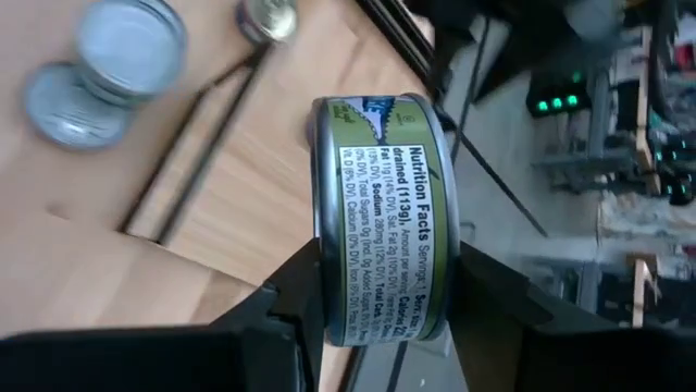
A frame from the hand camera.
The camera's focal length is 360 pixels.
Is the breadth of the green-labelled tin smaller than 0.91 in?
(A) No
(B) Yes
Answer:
(A)
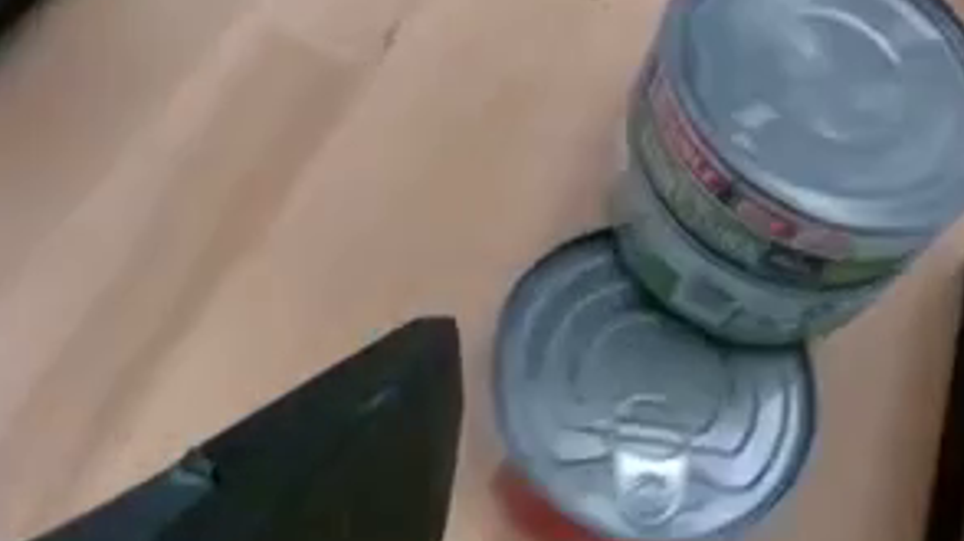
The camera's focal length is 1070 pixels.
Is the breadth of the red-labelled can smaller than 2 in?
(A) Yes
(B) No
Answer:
(B)
